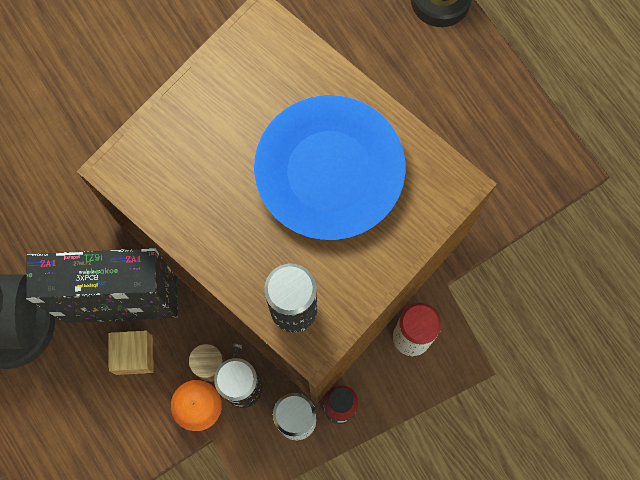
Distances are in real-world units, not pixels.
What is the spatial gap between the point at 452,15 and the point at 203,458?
117.9 centimetres

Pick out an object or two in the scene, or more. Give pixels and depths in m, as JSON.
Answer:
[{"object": "block", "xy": [130, 352], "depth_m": 1.353}, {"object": "plate", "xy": [329, 167], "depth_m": 1.194}]

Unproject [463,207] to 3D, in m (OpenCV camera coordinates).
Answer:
(0.168, -0.038, 1.186)

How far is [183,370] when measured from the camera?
1398mm

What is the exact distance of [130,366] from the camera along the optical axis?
1.35 metres

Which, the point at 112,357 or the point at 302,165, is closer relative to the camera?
the point at 302,165

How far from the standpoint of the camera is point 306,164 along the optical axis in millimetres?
1195

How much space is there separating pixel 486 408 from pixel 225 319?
1009 millimetres

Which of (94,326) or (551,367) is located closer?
(94,326)

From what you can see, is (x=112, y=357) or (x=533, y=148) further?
(x=533, y=148)

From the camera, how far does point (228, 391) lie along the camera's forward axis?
125.8 centimetres

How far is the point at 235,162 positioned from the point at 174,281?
26.6 centimetres

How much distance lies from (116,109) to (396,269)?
1.797 ft

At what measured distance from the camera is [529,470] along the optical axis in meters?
2.21

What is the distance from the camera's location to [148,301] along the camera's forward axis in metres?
1.28

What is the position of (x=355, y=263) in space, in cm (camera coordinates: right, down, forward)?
(4.1, 2.7, 117.1)

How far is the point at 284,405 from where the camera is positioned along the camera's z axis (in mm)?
1254

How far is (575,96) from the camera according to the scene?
241.0 centimetres
